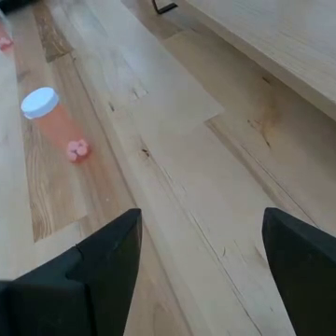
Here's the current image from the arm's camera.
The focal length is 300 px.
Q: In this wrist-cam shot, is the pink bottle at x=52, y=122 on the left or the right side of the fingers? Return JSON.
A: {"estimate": "left"}
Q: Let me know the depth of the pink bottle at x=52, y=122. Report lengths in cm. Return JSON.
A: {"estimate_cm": 23.0}
